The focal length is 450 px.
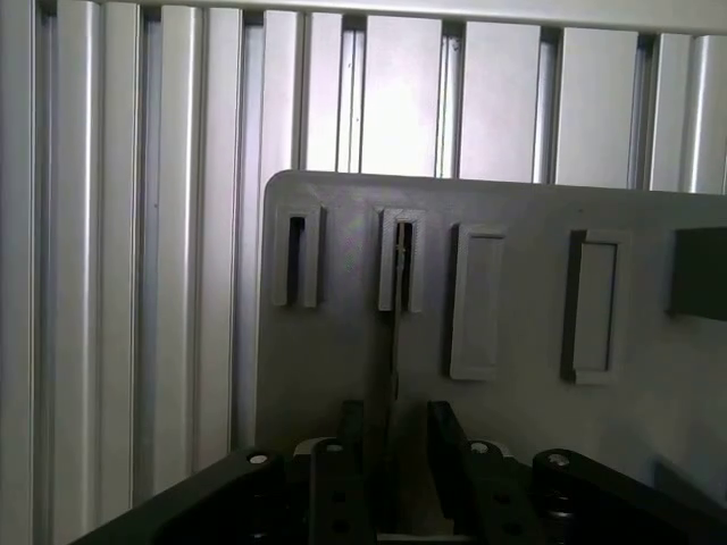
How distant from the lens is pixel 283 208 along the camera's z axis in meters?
0.151

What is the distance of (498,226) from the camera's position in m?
0.173

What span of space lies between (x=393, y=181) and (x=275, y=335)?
7.5cm

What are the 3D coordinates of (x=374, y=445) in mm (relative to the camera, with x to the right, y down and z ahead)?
(5, 66, 176)

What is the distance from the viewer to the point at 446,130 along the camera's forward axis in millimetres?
181

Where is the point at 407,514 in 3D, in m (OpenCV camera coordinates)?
(0.018, 0.095, 0.179)

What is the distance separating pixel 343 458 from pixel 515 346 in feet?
0.325

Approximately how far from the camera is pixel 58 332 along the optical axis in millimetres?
179

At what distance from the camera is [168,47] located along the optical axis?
0.175 metres

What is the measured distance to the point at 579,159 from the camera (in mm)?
180

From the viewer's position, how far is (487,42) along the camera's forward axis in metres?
0.178

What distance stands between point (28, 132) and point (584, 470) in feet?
0.726

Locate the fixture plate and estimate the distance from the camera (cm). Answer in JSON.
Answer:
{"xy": [342, 341], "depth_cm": 17.4}

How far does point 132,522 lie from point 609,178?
0.634 ft

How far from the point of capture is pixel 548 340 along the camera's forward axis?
0.175m
